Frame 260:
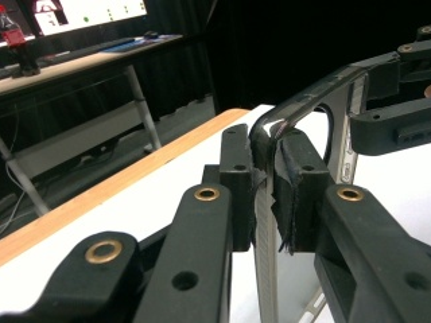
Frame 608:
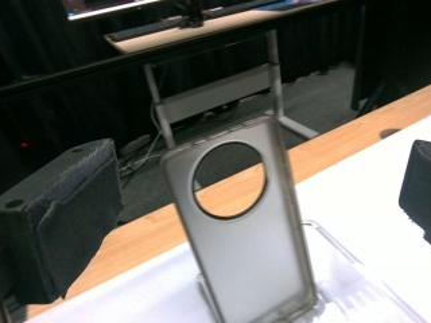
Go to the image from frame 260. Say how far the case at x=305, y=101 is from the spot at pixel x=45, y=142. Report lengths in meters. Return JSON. {"value_m": 1.78}
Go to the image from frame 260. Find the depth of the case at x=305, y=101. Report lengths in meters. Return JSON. {"value_m": 0.12}
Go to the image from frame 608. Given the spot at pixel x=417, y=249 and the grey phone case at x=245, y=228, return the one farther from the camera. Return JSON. {"value": "spot at pixel x=417, y=249"}
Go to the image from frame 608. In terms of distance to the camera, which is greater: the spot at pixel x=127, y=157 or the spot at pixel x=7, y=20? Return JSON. {"value": "spot at pixel x=127, y=157"}
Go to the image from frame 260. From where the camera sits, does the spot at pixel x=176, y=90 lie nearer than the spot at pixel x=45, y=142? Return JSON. {"value": false}
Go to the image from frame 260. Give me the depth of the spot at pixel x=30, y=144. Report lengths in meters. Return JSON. {"value_m": 1.82}
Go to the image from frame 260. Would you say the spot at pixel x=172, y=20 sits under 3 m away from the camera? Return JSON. {"value": true}
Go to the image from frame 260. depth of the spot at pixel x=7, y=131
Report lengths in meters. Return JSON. {"value_m": 1.68}
